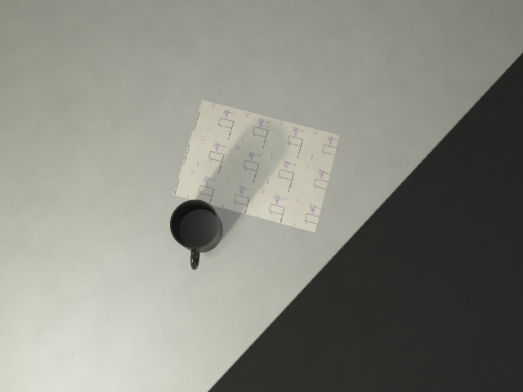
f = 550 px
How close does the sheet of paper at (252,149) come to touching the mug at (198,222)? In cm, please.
Approximately 1.0cm
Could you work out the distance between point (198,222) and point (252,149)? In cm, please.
Approximately 18.8cm
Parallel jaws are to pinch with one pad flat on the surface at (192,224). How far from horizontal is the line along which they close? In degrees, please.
Approximately 90°
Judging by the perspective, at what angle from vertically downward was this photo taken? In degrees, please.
Approximately 10°
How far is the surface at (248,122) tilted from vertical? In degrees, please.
Approximately 90°
